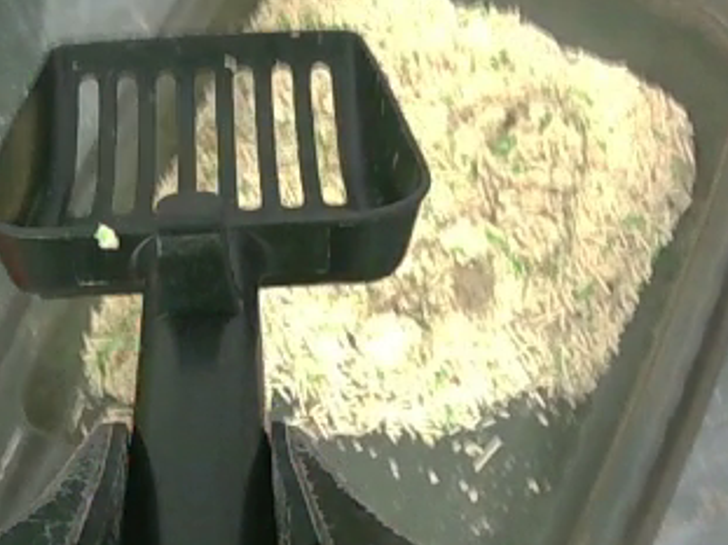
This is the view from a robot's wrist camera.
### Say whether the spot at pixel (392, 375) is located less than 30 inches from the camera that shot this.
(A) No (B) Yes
(B) Yes

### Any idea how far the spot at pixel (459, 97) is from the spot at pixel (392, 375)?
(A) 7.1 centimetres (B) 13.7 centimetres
(B) 13.7 centimetres

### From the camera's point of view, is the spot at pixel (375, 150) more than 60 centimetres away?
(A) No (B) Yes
(A) No

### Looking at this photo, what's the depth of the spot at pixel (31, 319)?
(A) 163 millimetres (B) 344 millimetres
(B) 344 millimetres

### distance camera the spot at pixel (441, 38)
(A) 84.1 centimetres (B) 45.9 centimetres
(B) 45.9 centimetres

